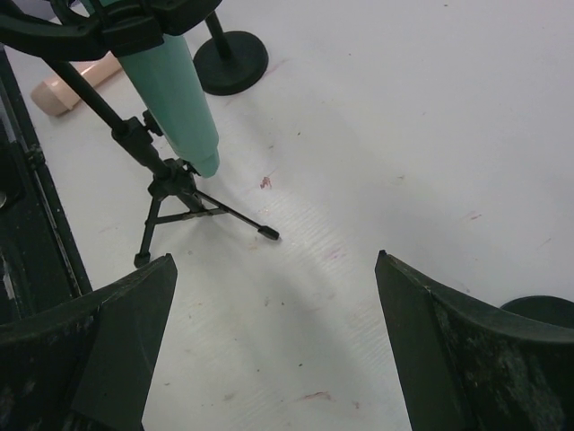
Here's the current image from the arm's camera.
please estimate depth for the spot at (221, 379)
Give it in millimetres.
Roughly 339 millimetres
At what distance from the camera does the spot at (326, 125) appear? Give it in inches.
Roughly 17.1 inches
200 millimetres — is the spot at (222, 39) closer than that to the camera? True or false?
False
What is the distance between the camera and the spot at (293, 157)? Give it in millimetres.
Roughly 425 millimetres
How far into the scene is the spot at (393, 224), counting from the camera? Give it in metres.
Roughly 0.371 metres
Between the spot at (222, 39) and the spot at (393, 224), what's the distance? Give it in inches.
Roughly 12.8 inches
